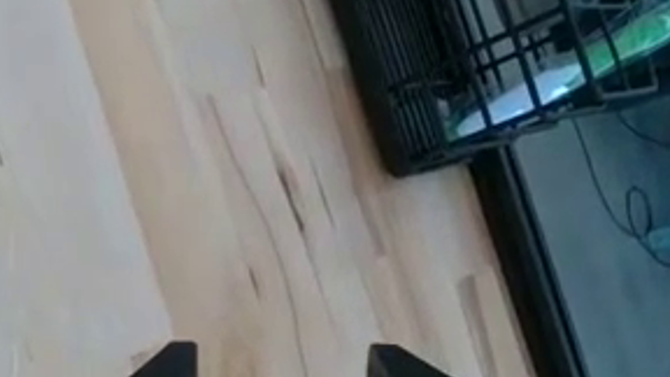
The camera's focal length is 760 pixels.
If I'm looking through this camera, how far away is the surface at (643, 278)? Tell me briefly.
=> That's 2.772 m.
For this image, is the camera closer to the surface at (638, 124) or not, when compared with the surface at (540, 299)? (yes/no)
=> no
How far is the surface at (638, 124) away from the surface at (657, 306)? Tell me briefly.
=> Just about 0.720 m.
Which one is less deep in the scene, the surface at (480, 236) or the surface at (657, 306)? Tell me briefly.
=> The closer one is the surface at (480, 236).
